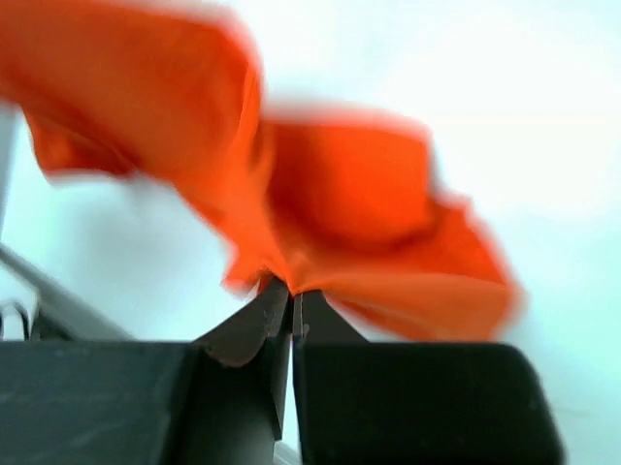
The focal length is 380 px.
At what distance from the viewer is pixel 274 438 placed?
0.326 ft

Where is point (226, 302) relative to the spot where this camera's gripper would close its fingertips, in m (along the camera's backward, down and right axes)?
(-0.273, 0.055, -0.087)

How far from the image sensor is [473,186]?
1.016 ft

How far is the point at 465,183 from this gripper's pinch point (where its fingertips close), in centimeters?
22.0

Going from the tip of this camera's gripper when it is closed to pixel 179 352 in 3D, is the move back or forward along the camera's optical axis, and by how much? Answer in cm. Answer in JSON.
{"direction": "back", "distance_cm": 11.3}

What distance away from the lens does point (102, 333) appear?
52.0 centimetres

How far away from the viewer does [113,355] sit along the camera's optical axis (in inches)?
1.36

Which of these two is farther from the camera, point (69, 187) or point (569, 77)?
point (69, 187)

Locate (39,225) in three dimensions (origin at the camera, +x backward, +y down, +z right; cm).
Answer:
(-59.8, -2.1, -43.2)

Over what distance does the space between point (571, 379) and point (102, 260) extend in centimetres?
54.6

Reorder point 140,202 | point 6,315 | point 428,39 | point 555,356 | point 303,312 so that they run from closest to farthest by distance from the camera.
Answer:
point 303,312, point 555,356, point 428,39, point 140,202, point 6,315

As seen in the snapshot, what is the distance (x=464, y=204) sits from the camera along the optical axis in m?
0.31

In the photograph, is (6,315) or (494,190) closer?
(494,190)

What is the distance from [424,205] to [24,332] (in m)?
0.61

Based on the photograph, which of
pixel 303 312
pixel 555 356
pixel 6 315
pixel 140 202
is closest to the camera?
pixel 303 312

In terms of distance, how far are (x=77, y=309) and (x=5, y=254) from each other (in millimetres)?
218

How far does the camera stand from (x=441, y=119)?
323mm

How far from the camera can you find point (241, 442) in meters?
0.07

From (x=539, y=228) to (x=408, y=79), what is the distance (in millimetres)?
167

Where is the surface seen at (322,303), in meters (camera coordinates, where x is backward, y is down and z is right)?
(-0.106, 0.018, 0.003)

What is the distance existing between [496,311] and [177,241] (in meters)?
0.35

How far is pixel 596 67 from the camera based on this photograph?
0.28m

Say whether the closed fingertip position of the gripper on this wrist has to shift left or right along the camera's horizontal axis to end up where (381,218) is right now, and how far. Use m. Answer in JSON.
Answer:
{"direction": "right", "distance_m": 0.064}

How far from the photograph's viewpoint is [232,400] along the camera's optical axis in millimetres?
54

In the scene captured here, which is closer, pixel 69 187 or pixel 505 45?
pixel 505 45

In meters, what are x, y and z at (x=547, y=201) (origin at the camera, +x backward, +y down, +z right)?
(-0.286, -0.028, 0.180)

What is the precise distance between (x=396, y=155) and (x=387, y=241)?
0.07 meters
